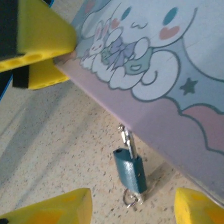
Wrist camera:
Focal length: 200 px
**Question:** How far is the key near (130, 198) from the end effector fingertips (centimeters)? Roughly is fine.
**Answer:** 6 cm.

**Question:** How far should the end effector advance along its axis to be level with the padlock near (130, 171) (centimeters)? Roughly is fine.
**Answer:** 3 cm.

